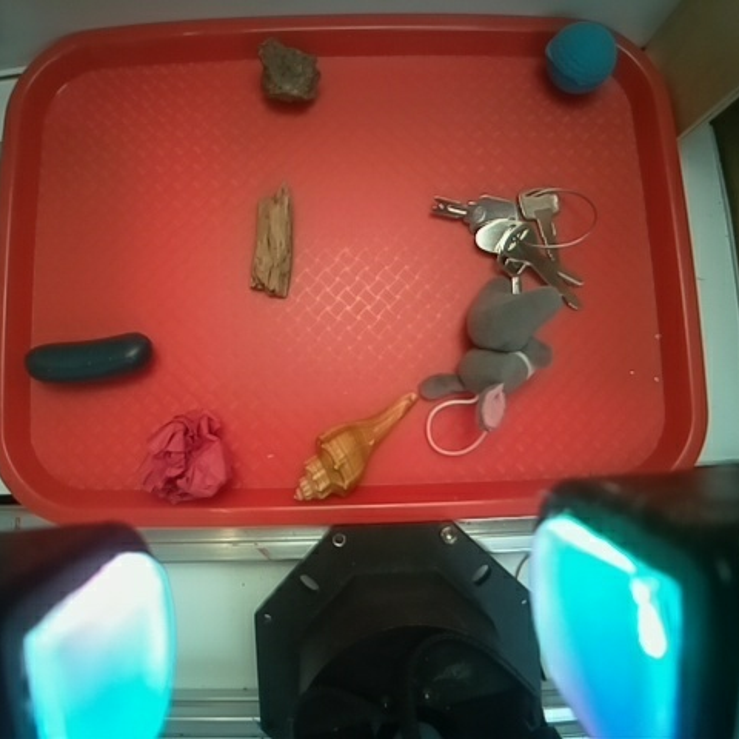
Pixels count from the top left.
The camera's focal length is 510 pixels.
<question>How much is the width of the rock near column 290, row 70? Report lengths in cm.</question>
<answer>3.3 centimeters</answer>
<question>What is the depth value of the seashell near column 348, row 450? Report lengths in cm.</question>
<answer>27.2 centimeters</answer>
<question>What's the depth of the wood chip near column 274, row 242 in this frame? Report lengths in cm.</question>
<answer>28.9 centimeters</answer>
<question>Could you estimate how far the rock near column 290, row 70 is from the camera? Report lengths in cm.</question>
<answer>29.6 centimeters</answer>
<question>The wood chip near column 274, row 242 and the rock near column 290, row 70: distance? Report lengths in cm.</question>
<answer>10.7 centimeters</answer>
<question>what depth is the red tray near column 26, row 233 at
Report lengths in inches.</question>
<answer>11.7 inches</answer>
